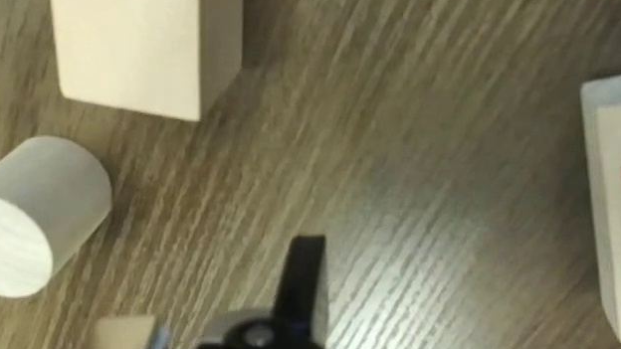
From where this photo was taken, how far away is the pale cube at (135, 22), in centimetres? Roughly is fine.
14

Which is the more faraway one, the spot at (58, 301) or the spot at (565, 149)?
spot at (58, 301)

what's the real distance the spot at (373, 179) to the pale cube at (135, 22)
[centimetres] Roughly is fine.
7

Measure how far the spot at (565, 149) and the spot at (78, 199) are from each other. [centimetres] Roughly is fine.
12

What's the length of the vector from the spot at (407, 145) to the spot at (412, 305), in centimetres? Roughly is fine.
5

Quick sanity check: the spot at (78, 199) more than 40cm out from the camera? Yes or no?
no

Distance of the spot at (357, 312) relative to the spot at (58, 301), in centimetres? Roughly is fine.
9

